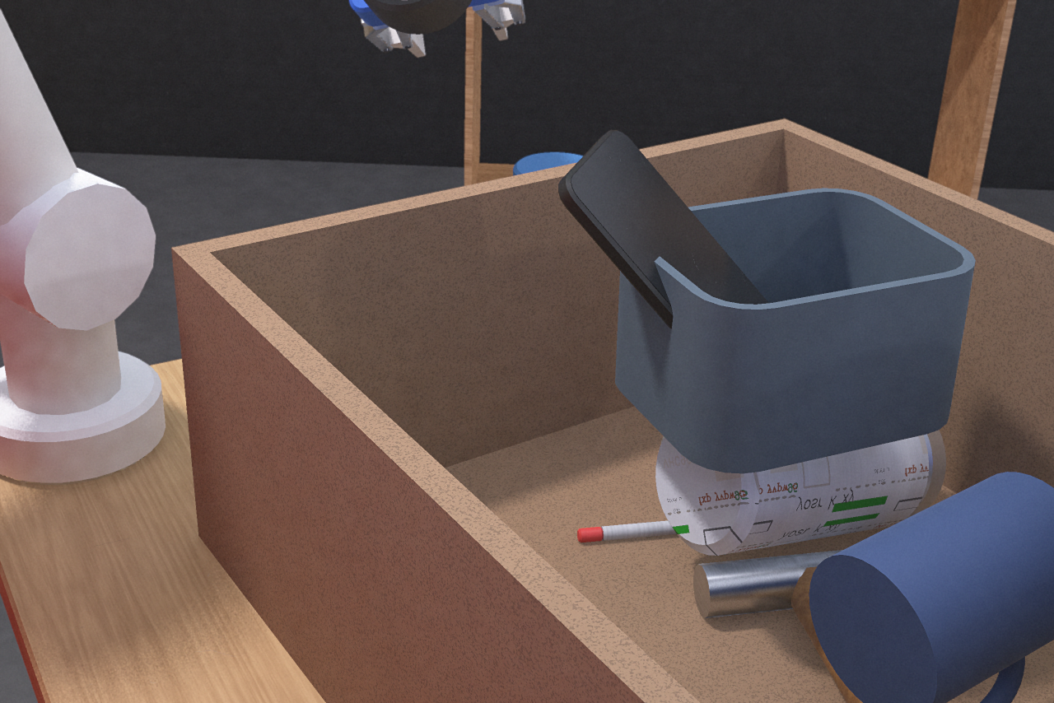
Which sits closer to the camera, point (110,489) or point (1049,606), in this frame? Point (1049,606)
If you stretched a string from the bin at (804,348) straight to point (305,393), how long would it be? 21.8 cm
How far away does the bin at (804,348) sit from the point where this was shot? 62.1 cm
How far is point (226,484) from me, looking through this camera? 69.8 cm
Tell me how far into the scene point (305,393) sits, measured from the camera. 57.8 cm
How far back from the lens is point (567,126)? 361.9 cm
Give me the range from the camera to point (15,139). 71.2 cm
